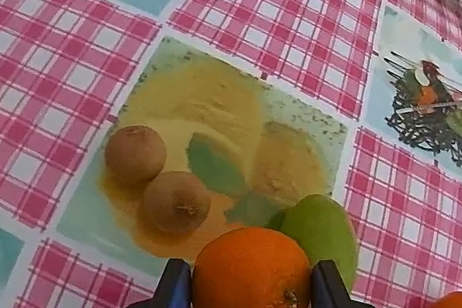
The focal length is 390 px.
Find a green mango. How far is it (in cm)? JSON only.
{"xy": [318, 225], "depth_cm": 15.3}
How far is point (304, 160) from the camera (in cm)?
19.6
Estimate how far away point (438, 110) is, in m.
0.247
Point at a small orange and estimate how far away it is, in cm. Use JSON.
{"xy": [251, 274], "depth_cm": 11.0}
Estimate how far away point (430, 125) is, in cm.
23.8
